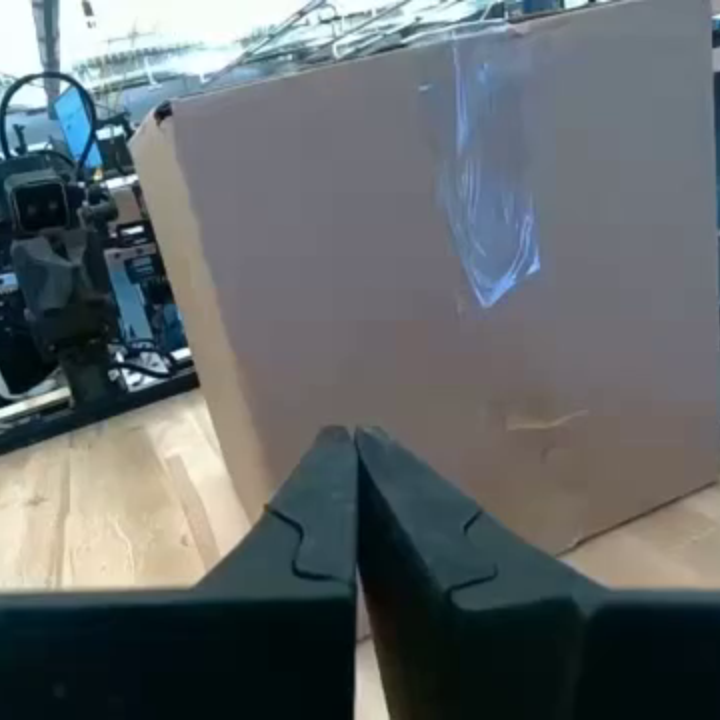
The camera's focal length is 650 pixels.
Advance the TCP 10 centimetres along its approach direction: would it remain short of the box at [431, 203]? Yep
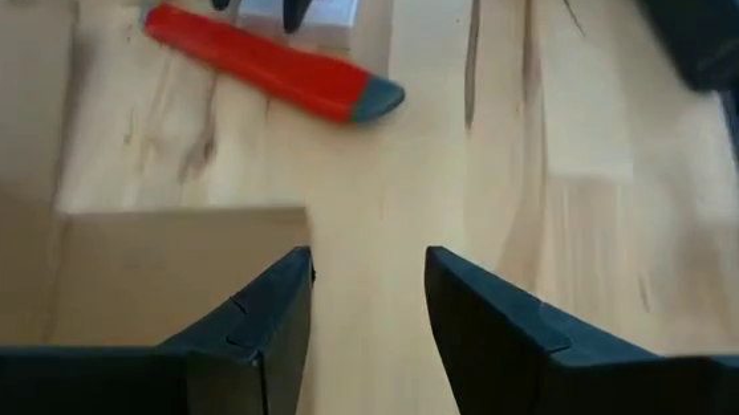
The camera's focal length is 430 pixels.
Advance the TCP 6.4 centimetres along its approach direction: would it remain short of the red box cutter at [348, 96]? Yep
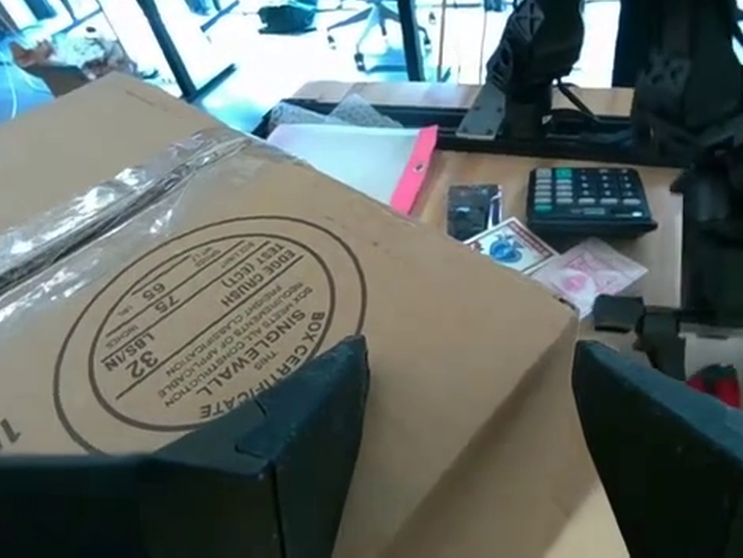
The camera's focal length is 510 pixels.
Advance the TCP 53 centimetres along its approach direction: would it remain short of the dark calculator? Nope
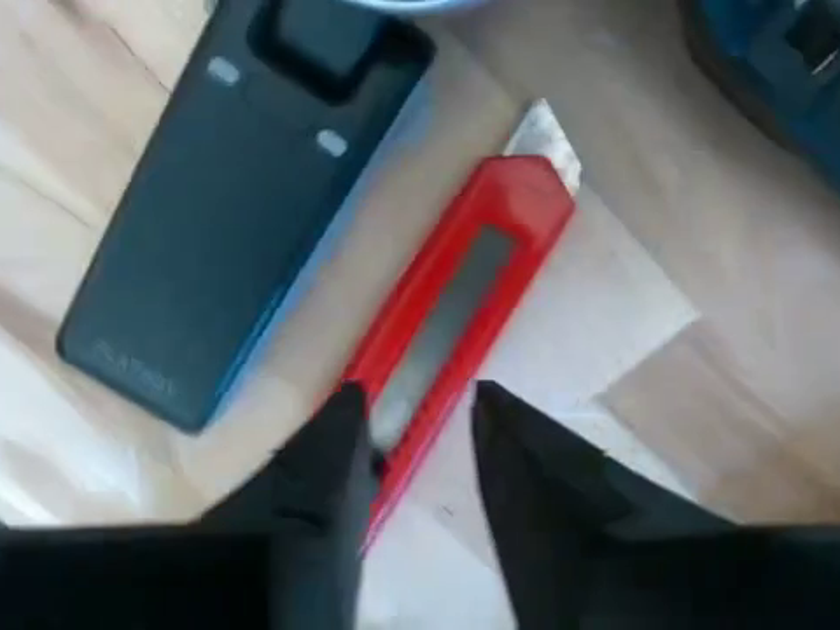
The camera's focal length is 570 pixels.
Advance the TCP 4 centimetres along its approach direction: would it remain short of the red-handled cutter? Nope
